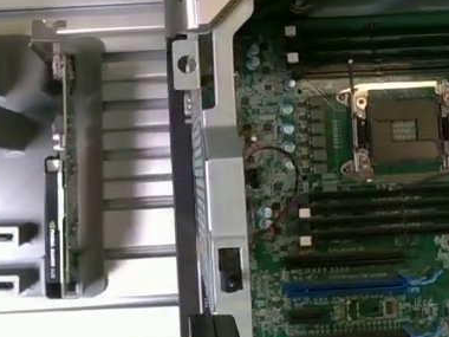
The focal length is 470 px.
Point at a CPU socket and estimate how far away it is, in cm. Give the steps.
Position in the image: (405, 120)
Endpoints: (397, 83), (403, 179)
Size in pixels = √((403 - 397)² + (179 - 83)²) = 96 px
Actual size ≈ 7.5 cm
Distance = focal length × actual size / size in pixels = 470 × 7.5 / 96 = 36.7 cm
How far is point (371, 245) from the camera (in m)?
0.357
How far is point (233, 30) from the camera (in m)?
0.227
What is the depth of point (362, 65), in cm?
36.2
